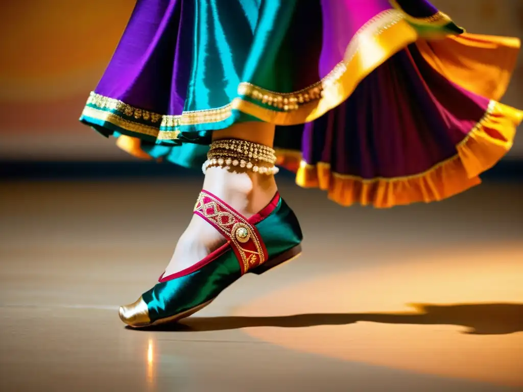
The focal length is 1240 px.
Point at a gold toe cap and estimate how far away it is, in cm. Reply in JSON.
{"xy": [135, 314], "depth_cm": 146.7}
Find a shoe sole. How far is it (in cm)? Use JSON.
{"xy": [256, 271], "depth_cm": 154.9}
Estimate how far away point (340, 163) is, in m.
1.714
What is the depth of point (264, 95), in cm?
142.8
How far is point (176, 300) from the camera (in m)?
1.465
